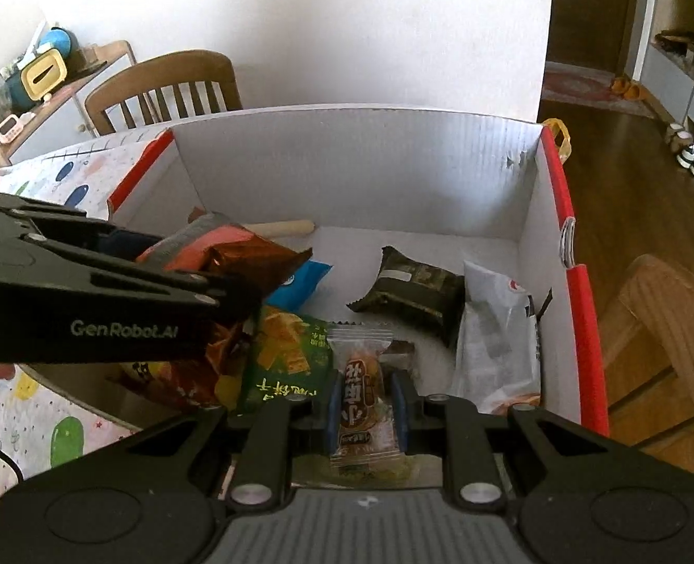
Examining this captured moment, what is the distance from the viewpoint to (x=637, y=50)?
1668mm

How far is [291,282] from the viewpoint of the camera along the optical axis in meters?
0.250

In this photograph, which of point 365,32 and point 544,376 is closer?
point 544,376

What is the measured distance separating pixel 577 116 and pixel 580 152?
1.276ft

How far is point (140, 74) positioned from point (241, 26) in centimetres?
37.2

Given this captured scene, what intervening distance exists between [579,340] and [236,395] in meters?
0.144

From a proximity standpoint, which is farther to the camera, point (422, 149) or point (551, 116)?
point (551, 116)

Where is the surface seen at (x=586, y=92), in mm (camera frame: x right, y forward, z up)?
(1438, 1844, 1166)

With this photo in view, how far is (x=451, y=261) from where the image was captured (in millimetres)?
277

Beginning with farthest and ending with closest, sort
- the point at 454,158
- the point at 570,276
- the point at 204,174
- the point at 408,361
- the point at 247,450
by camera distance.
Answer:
the point at 204,174 > the point at 454,158 > the point at 408,361 > the point at 570,276 > the point at 247,450

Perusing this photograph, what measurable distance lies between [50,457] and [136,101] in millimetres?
880

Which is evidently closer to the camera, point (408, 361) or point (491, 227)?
point (408, 361)

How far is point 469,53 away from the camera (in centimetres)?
90.7

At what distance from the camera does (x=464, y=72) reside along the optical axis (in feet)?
3.146

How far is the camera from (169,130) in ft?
0.880

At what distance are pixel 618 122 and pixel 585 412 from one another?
2.299 metres

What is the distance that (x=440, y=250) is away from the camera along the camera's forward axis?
0.285 meters

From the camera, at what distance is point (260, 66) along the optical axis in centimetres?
103.5

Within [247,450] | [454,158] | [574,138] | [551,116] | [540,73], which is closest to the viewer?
[247,450]

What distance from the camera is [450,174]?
252 mm

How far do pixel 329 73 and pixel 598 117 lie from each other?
1610 millimetres

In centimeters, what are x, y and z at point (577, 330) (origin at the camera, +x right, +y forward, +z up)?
(8.6, 12.7, -1.8)

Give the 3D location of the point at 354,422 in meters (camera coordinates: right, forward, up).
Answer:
(0.002, 0.127, -0.048)
